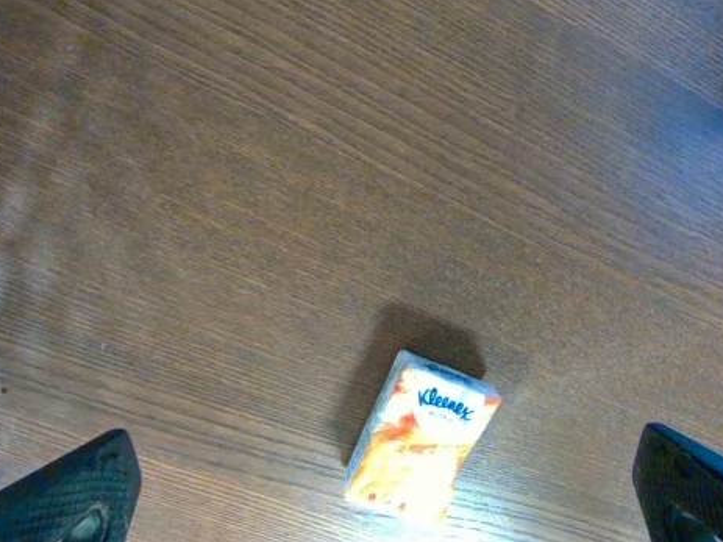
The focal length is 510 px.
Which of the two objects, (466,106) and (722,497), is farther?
(466,106)

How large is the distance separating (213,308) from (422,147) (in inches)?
5.05

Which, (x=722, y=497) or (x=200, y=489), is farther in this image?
(x=200, y=489)

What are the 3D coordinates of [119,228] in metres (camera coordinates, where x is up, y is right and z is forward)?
(0.019, -0.112, 0.241)

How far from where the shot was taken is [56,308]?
0.24 meters

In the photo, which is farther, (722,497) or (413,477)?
(413,477)

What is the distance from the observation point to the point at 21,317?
0.799 ft

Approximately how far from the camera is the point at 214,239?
0.24 m

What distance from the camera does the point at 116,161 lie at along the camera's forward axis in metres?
0.24

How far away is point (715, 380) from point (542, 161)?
0.542 feet

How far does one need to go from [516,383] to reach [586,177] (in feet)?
0.38

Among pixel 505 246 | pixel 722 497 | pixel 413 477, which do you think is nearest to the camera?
pixel 722 497

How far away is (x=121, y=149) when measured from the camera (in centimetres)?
23.7

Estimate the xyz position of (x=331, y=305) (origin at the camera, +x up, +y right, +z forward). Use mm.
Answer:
(-17, -14, 254)

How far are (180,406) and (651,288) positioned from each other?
0.836ft

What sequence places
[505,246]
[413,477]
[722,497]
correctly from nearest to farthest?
[722,497] → [413,477] → [505,246]

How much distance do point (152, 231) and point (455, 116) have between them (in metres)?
0.15

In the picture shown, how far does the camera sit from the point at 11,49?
0.23m

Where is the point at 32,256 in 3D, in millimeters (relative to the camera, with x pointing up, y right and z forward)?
(6, -151, 240)

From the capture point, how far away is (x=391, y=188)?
0.25 metres

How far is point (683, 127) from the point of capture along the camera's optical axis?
0.839 ft

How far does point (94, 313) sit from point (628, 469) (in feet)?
0.98

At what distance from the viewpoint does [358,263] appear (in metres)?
0.25
